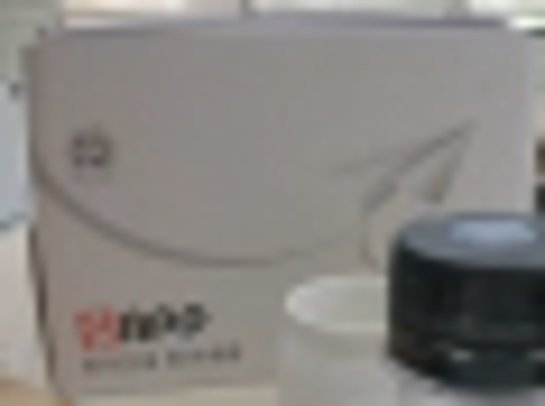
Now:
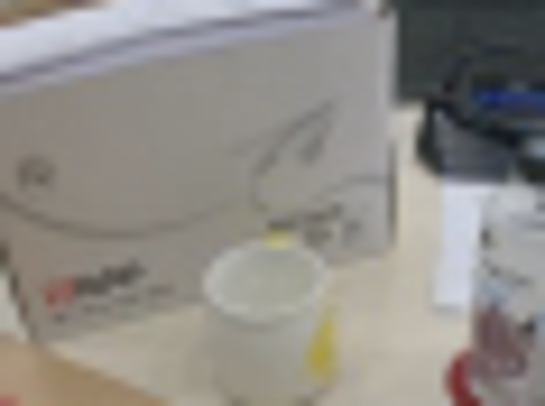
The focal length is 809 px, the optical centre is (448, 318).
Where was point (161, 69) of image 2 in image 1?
[263, 45]
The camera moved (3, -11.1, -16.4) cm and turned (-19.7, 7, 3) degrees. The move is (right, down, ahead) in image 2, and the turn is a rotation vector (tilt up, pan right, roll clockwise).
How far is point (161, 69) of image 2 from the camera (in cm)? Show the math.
Same point in image 1: (263, 45)
Lens distortion: too large to triangulate
Depth ≈ 49.8 cm
